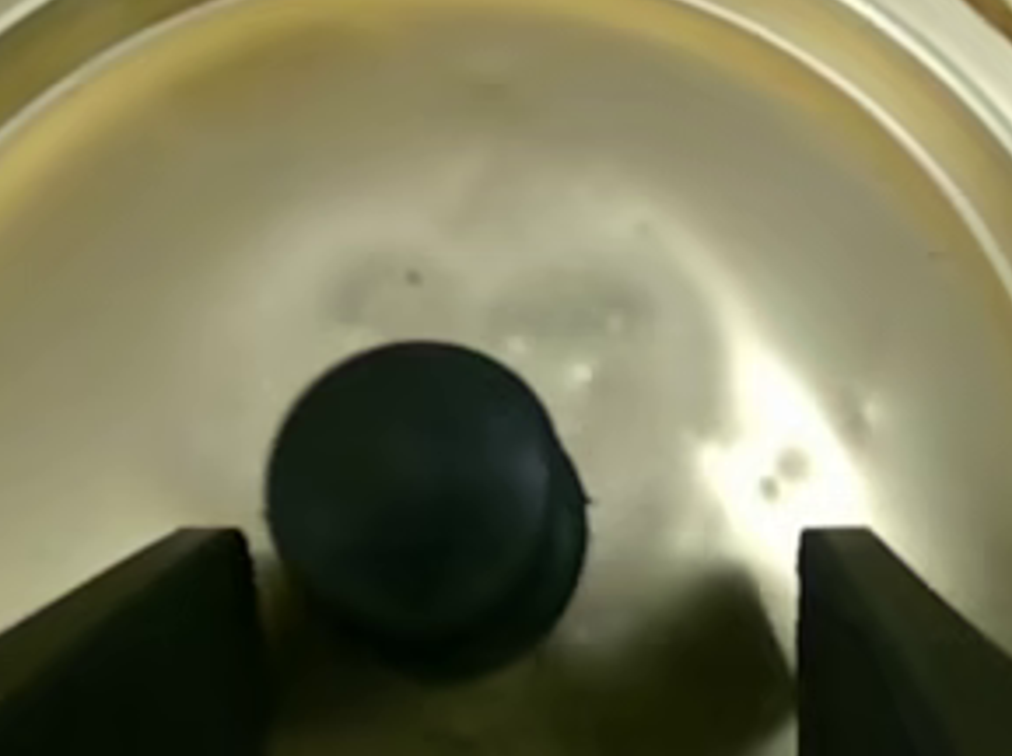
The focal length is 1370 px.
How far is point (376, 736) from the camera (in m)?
0.118
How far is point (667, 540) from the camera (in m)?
0.125
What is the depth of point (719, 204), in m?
0.138
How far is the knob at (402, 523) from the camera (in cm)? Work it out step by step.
Real span: about 2.2 cm
Endpoints: (294, 575), (562, 447)
Span in the image = sqrt((562 - 294)^2 + (575 - 447)^2) = 297 px
Distance from the camera = focal length * real span / span in the image = 1370 * 2.2 / 297 = 10.1 cm
